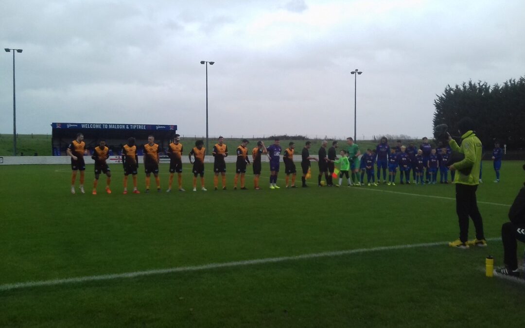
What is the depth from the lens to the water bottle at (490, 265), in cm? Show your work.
Edge pixels: (489, 255), (489, 277)
Real size across the line of sight ~ 24.8 cm
Size in pixels = 277 - 255 = 22 px
Focal length ~ 460 px
Distance from the camera = focal length * real size / size in pixels = 460 * 24.8 / 22 = 518.5 cm
